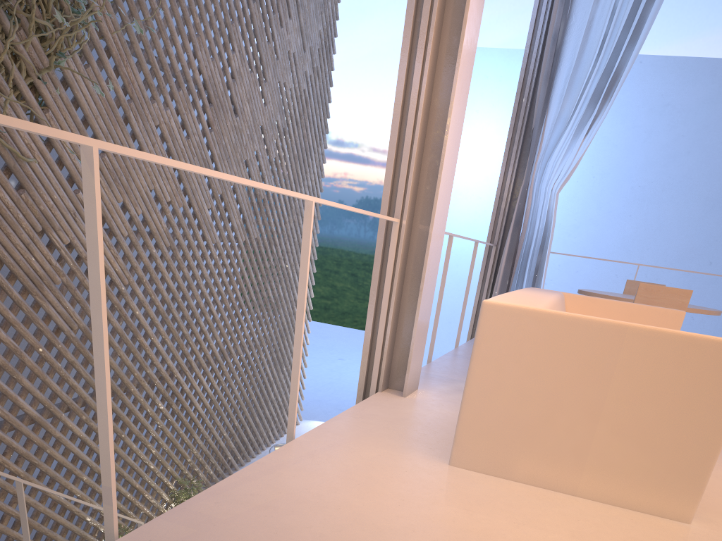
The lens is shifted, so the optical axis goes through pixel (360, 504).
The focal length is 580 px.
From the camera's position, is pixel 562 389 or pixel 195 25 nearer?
pixel 562 389

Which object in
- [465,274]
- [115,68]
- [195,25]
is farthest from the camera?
[465,274]

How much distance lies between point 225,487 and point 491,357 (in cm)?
58

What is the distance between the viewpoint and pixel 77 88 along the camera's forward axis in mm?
2275

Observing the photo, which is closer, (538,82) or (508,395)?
(508,395)

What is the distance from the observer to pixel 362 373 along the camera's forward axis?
5.92ft

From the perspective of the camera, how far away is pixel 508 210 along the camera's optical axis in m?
3.18

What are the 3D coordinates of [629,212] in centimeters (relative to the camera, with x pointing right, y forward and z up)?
(376, 813, 408)

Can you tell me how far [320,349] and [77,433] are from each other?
25.0 ft

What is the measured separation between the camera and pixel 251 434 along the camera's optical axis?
4.78 metres

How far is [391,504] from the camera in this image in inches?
41.2

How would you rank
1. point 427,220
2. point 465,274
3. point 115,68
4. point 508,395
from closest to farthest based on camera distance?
point 508,395, point 427,220, point 115,68, point 465,274

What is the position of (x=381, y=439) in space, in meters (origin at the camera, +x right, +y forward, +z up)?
(0.05, 1.38, 0.15)

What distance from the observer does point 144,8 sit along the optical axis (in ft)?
8.34

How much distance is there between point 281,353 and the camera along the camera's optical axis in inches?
208

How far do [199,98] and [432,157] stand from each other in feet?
7.54

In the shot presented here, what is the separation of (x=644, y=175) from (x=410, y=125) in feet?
26.9

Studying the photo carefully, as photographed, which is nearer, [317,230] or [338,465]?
[338,465]

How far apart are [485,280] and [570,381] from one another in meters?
2.46

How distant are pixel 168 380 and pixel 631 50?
2.87 metres

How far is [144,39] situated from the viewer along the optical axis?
2.59m

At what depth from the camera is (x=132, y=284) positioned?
9.43 feet

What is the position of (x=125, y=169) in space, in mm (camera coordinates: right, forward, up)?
(-1071, 2642, 1523)
